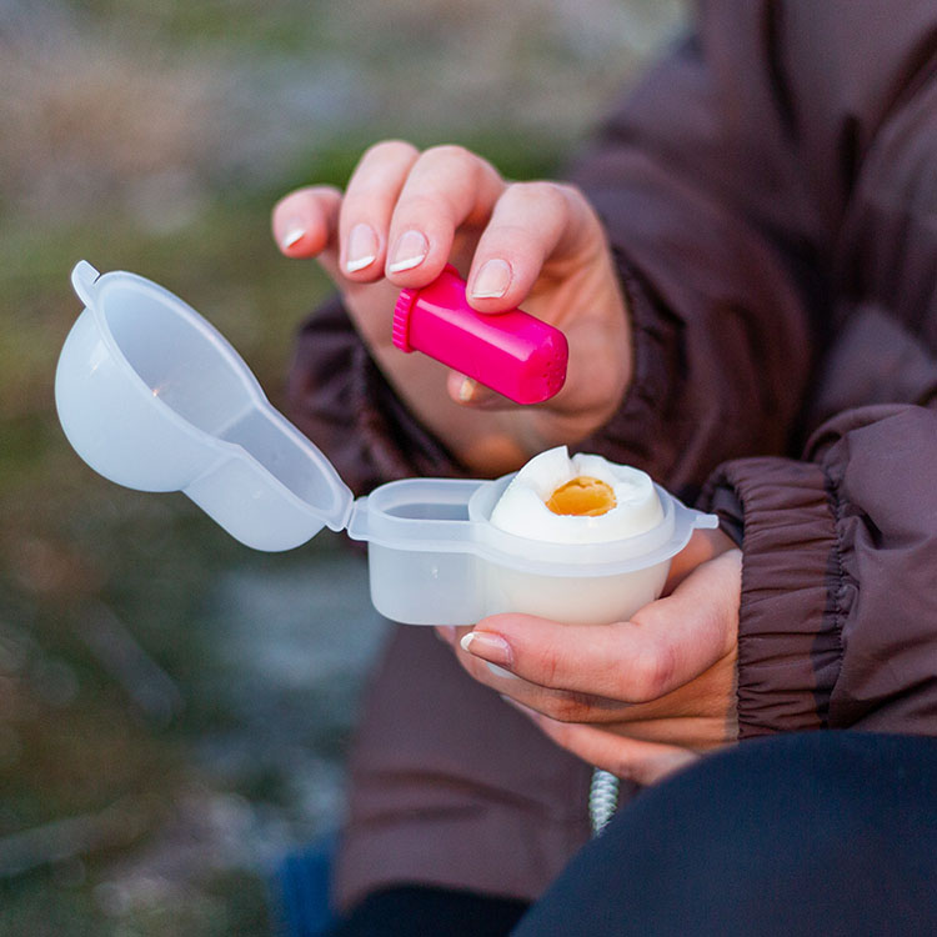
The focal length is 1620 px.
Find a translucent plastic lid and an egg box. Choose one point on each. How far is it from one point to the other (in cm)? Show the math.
Translucent plastic lid: pixel (188, 416), depth ≈ 46.0 cm
Egg box: pixel (290, 491), depth ≈ 43.3 cm
Difference in the image plane ≈ 3.8 cm
Depth difference = 46.0 − 43.3 = 2.7 cm
Distance = √(difference in the image plane² + depth difference²) = √(3.8² + 2.7²) = 4.7 cm
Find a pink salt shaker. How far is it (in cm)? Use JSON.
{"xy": [482, 340], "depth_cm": 43.1}
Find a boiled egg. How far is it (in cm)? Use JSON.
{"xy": [577, 500], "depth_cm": 43.6}
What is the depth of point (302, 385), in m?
0.587
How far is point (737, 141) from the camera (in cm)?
61.4
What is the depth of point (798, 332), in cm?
59.7
